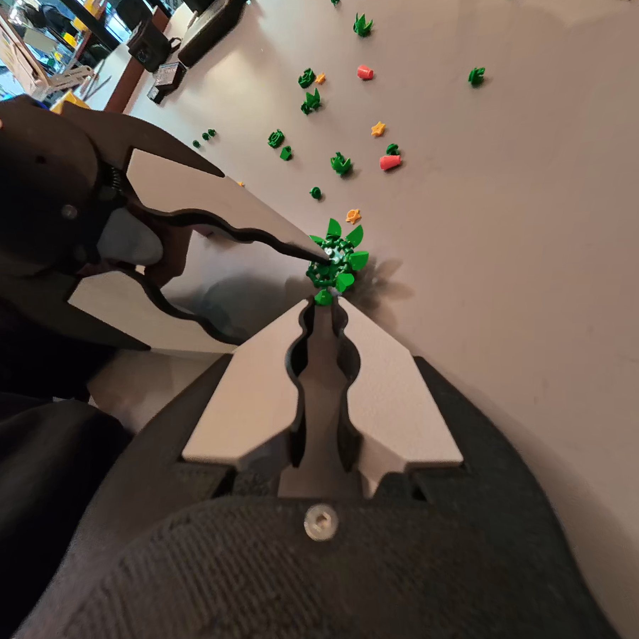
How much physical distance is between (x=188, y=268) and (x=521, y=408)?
0.288 meters

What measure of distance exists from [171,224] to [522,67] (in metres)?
0.200

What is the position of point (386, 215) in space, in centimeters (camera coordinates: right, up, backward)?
(4.0, 6.1, -17.1)

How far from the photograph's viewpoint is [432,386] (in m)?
0.082

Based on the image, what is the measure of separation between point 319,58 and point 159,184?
0.238 metres

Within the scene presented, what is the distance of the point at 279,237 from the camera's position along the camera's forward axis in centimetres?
14.4

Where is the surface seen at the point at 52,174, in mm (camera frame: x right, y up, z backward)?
(-114, 61, -125)

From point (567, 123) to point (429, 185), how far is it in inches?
2.42

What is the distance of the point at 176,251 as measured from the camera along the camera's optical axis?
19.1 centimetres

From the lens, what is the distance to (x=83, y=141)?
0.127 m

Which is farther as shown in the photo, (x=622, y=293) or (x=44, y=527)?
(x=44, y=527)

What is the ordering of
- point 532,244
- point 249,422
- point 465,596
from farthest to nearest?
point 532,244 → point 249,422 → point 465,596

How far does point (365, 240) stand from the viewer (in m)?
0.174

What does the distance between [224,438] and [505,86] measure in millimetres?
213

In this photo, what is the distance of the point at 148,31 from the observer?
578 mm

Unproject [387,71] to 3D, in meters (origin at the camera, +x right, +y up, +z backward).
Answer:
(0.049, 0.179, -0.211)

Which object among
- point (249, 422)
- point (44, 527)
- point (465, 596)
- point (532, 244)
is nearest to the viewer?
point (465, 596)

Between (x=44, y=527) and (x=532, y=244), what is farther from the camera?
(x=44, y=527)

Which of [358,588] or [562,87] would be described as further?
[562,87]

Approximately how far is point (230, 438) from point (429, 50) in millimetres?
261

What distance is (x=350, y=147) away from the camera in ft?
0.681

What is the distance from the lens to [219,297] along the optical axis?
9.54 inches

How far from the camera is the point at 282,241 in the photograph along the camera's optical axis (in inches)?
5.69
